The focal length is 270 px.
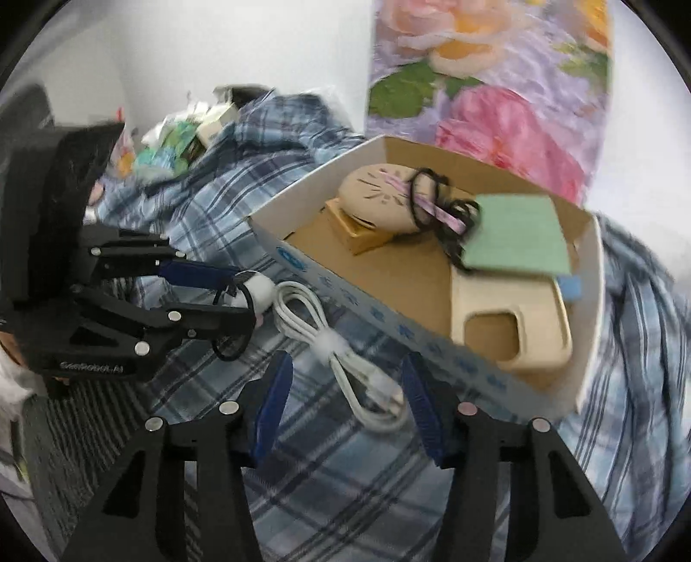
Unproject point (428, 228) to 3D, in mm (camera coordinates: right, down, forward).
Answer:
(58, -41, 173)

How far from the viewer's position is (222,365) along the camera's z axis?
0.158m

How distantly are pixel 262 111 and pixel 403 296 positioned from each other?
1.146 feet

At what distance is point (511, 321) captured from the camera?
0.478 feet

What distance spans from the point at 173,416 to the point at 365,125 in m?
0.391

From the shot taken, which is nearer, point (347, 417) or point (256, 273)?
point (347, 417)

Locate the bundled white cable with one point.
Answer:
[341,355]

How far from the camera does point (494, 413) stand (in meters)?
0.118

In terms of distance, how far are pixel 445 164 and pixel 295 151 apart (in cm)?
19.8

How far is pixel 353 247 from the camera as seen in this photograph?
0.198 metres

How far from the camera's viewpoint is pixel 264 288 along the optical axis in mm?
148

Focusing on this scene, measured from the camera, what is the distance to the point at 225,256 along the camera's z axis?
21.1cm

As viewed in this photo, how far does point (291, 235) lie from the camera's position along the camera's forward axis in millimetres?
227

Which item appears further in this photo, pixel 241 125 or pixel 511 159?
pixel 241 125

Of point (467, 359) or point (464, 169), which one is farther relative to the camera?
point (464, 169)

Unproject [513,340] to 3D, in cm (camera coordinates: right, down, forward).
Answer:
(10.5, 3.2, 13.8)

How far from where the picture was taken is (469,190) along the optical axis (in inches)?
9.15

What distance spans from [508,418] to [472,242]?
0.111m
